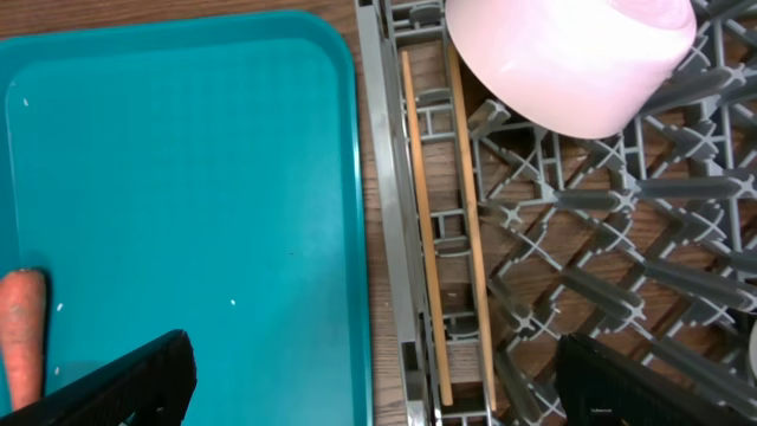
Which one is less far from the gripper tips: the teal tray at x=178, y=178 or the grey dish rack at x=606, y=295?
a) the grey dish rack b) the teal tray
Answer:
a)
I need the distance between the fingertips and the carrot.
a) 0.342m b) 0.785m c) 0.518m d) 1.189m
Answer:
a)
Along the gripper's pointing direction, how far is the fingertip plane from the upturned white bowl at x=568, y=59?
a) 0.098m b) 0.056m
Answer:
a)
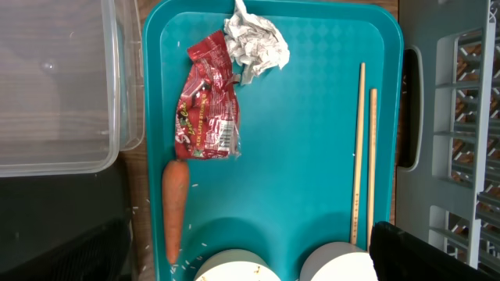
I need the distance between the fingertips and the foil ball.
a) 0.203m b) 0.334m
Answer:
a)
Along the gripper's pointing direction, how far is the fingertip plane from the carrot?
a) 0.155m b) 0.298m c) 0.575m
Answer:
a)
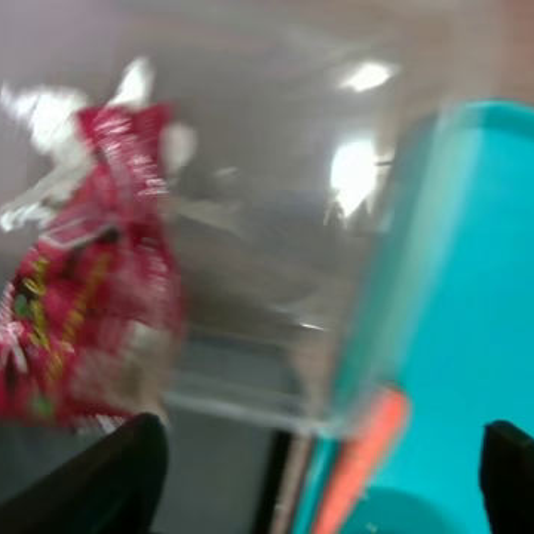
I need the distance between the fingertips and the red-and-silver snack wrapper at x=79, y=297.
a) 0.213m b) 0.146m c) 0.311m d) 0.100m
Answer:
b)
Along the gripper's pointing direction, how far is the fingertip plane from the carrot at x=353, y=467?
a) 0.145m b) 0.077m
Answer:
a)
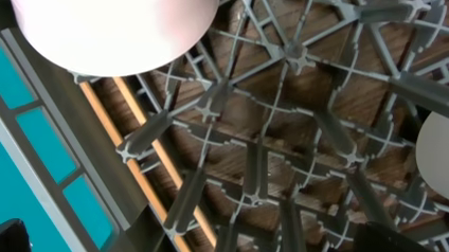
I need the distance between the fingertips and the chopsticks at x=148, y=187.
a) 0.096m b) 0.181m
Answer:
b)
Along the gripper's pointing direction, how far is the fingertip plane from the rack at x=301, y=61?
a) 0.216m b) 0.140m c) 0.091m
Answer:
b)
